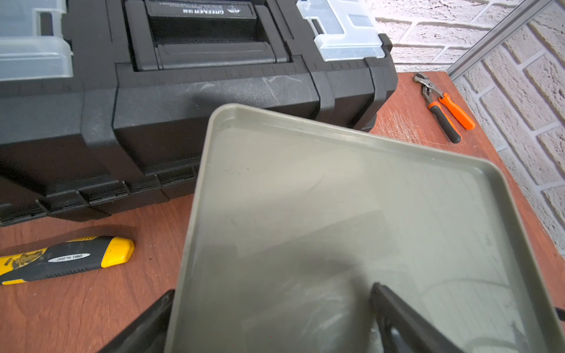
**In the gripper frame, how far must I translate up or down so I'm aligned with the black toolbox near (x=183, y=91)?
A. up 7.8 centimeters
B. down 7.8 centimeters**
A.

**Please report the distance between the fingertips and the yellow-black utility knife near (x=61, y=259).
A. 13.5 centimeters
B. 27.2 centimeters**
B.

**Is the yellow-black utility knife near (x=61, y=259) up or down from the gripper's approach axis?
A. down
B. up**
A.

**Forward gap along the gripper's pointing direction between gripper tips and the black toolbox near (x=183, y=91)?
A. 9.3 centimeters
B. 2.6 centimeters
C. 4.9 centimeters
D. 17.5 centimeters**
A.

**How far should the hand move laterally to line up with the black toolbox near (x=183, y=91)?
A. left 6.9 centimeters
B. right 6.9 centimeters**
A.

